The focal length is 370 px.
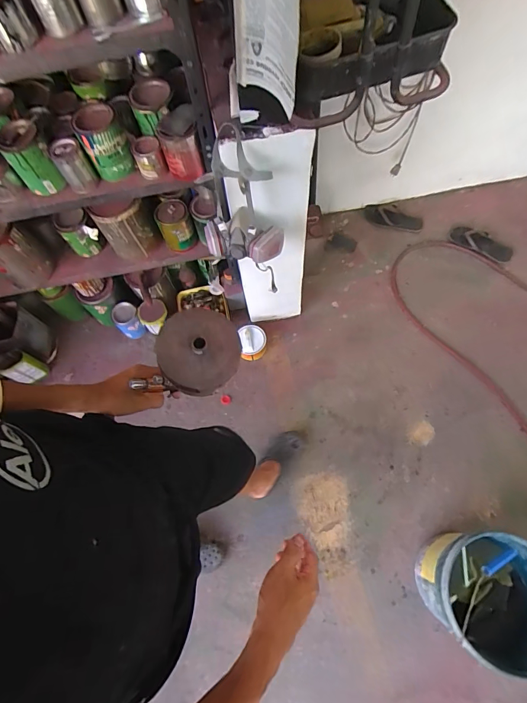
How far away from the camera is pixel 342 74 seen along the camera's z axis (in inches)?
27.32

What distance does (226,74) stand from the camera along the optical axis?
34.91 inches

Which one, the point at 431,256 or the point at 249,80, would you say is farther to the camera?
the point at 431,256

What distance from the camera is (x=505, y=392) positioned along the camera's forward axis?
149.7 cm

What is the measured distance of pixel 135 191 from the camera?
1.035 m

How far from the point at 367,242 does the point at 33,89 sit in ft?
4.440

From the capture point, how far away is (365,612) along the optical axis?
1.173 metres

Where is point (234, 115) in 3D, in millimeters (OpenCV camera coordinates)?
(-65, -519, 815)

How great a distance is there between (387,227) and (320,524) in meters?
1.341

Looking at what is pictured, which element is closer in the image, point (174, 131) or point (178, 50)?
point (178, 50)

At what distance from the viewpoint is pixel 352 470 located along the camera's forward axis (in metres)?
1.380

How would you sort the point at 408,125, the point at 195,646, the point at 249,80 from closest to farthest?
the point at 249,80, the point at 195,646, the point at 408,125

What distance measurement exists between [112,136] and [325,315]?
3.327 ft

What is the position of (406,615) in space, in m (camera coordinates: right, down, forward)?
(0.463, 0.854, 1.198)

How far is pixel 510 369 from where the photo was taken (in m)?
1.524

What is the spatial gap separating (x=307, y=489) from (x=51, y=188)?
1255mm

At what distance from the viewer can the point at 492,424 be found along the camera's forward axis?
1.428m

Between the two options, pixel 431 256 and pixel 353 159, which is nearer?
pixel 353 159

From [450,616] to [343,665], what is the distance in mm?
427

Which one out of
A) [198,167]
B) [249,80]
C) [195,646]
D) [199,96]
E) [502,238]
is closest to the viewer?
[249,80]

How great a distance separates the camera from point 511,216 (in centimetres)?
174.0

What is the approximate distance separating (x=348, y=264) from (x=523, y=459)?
104.3 centimetres

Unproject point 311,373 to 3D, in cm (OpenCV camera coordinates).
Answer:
(19.9, 9.2, 152.8)
